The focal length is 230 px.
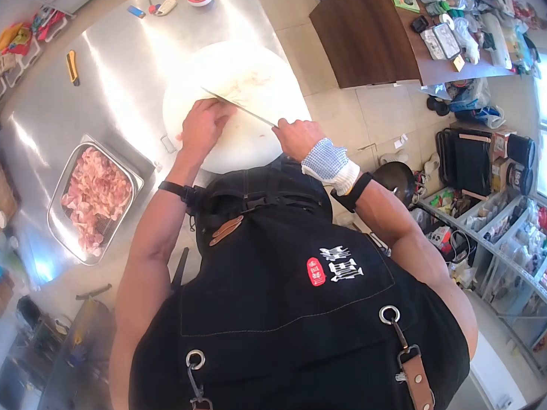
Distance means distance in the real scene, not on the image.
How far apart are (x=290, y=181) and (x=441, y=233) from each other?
4.510 ft

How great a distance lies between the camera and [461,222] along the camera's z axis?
1301 mm

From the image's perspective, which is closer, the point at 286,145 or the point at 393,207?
the point at 393,207

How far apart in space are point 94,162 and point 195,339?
0.572 m

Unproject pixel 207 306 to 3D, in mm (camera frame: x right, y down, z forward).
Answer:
(-72, 111, 225)

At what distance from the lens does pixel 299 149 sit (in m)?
0.453

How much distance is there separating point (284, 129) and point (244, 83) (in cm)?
19.2

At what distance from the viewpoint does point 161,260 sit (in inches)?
15.19

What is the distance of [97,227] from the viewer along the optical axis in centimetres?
58.5

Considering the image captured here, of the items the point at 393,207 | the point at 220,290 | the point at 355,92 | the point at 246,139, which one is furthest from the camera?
the point at 355,92

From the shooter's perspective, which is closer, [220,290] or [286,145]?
[220,290]

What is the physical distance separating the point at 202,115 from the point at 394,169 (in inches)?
59.71

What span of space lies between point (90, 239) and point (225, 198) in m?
0.517

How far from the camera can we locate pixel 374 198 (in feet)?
1.359

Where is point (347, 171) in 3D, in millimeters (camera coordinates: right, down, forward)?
(146, -67, 433)

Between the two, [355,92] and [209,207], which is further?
[355,92]

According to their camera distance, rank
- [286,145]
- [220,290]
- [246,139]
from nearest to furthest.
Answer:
[220,290]
[286,145]
[246,139]

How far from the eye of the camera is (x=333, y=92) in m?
1.382

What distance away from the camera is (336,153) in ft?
1.434

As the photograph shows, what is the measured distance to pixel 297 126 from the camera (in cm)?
44.8

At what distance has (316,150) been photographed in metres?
0.445

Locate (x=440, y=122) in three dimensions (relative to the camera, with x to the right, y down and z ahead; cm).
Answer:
(140.5, -70.3, 144.7)

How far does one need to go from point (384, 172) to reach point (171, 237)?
5.097ft
